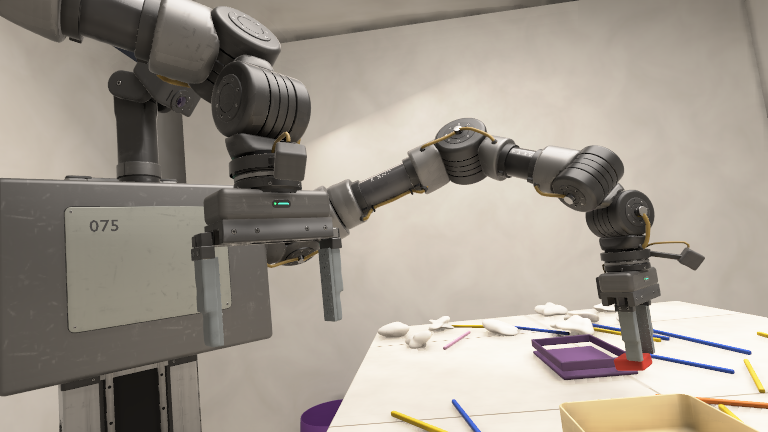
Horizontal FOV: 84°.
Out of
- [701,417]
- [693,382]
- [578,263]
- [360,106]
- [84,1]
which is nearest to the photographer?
[84,1]

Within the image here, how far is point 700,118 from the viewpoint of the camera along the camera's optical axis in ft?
8.257

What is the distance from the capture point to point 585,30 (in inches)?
103.03

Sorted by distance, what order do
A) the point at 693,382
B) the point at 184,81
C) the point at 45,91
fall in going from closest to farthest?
1. the point at 184,81
2. the point at 693,382
3. the point at 45,91

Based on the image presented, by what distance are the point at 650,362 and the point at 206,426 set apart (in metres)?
2.670

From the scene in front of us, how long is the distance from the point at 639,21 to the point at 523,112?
2.947ft

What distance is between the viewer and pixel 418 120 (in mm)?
2652

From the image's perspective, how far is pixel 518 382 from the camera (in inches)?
32.66

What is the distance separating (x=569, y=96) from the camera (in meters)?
2.590

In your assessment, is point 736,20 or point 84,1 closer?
point 84,1

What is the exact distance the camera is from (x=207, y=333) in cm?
35.4

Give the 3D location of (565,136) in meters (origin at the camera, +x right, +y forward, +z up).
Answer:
(1.100, 2.571, 0.482)

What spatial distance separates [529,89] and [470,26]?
548 mm

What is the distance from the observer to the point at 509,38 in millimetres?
2651

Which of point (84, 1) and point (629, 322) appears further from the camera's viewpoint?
point (629, 322)

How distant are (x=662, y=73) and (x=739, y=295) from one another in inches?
53.68

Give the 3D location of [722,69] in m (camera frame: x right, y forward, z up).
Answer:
(2.019, 2.531, 0.874)

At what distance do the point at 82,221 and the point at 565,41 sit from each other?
2.775m

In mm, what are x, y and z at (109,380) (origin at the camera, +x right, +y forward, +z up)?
(-472, 729, -283)

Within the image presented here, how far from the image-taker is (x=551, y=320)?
1423 mm

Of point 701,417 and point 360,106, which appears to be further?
point 360,106

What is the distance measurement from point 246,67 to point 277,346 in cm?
246.7

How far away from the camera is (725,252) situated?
8.009ft
